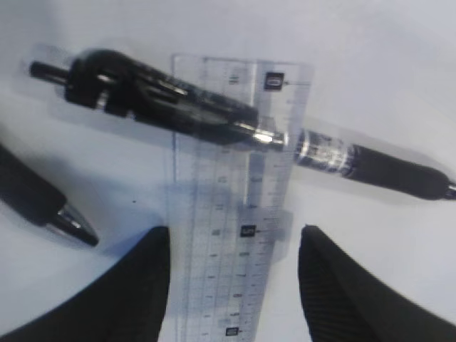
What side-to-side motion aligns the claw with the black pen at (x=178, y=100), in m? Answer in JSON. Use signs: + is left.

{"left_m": 0.015}

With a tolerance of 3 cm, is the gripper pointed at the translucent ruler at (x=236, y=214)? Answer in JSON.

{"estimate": true}

